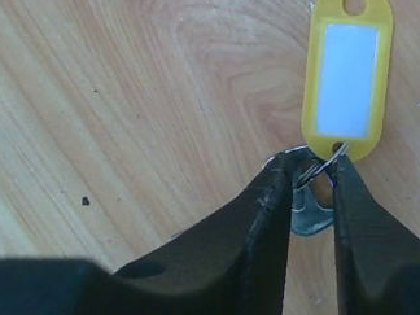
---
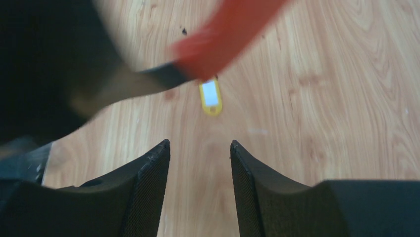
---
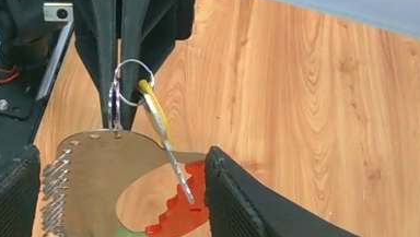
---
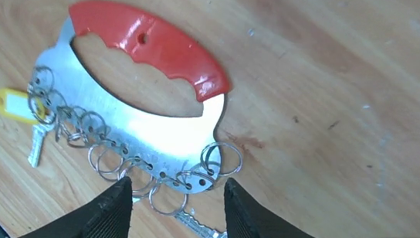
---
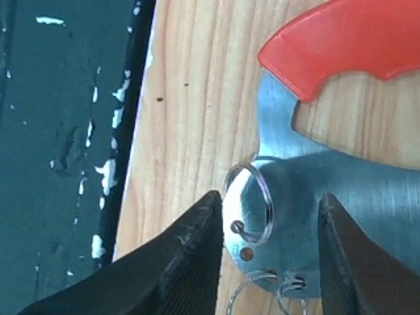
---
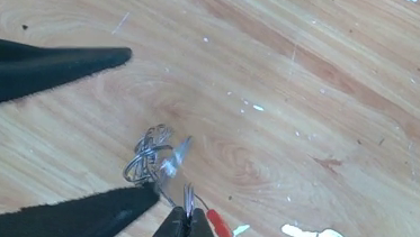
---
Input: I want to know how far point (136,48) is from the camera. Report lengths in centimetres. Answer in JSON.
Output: {"value_cm": 40.3}
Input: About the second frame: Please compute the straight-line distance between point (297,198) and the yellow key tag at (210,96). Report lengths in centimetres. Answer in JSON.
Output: {"value_cm": 20.1}
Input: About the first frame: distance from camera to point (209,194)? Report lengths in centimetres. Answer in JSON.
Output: {"value_cm": 16.4}
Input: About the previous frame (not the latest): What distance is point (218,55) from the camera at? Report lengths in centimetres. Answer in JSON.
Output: {"value_cm": 16.6}
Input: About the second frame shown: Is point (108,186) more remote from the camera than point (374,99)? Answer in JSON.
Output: {"value": false}
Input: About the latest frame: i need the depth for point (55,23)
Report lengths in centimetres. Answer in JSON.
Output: {"value_cm": 40.4}
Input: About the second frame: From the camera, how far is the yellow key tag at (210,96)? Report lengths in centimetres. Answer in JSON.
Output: {"value_cm": 23.9}
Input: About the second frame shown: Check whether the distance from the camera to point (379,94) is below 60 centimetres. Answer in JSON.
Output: {"value": true}
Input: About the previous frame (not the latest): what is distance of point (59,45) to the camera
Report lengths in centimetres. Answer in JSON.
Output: {"value_cm": 18.0}
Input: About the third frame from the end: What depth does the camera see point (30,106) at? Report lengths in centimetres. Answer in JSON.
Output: {"value_cm": 23.7}
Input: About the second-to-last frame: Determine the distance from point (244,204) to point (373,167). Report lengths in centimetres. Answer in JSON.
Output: {"value_cm": 3.8}
